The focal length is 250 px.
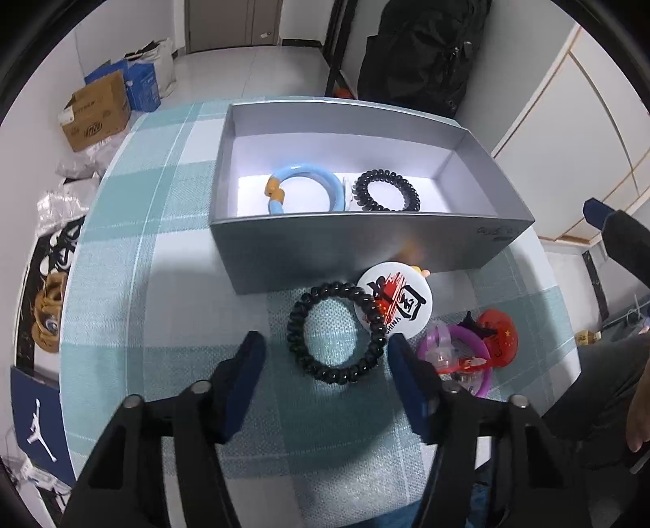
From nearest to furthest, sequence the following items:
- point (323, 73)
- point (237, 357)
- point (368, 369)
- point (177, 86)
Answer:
point (237, 357), point (368, 369), point (177, 86), point (323, 73)

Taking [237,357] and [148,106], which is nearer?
[237,357]

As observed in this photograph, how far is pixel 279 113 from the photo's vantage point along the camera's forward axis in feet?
0.43

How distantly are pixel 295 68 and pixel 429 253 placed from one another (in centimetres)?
175.3

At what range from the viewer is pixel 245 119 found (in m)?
0.13

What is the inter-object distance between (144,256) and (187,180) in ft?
0.23

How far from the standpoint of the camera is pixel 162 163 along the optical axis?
0.540 ft

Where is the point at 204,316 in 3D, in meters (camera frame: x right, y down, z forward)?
(-0.064, 0.021, 0.123)

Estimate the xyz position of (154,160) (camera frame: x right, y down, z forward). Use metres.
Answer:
(-0.148, -0.102, 0.165)

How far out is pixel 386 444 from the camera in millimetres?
108

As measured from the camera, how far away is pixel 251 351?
0.10 metres

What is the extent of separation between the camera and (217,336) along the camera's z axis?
4.71 inches

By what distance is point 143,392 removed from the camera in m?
0.10

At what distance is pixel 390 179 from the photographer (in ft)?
0.61

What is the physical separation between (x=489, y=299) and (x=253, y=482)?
0.19m

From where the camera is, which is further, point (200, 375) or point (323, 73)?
point (323, 73)
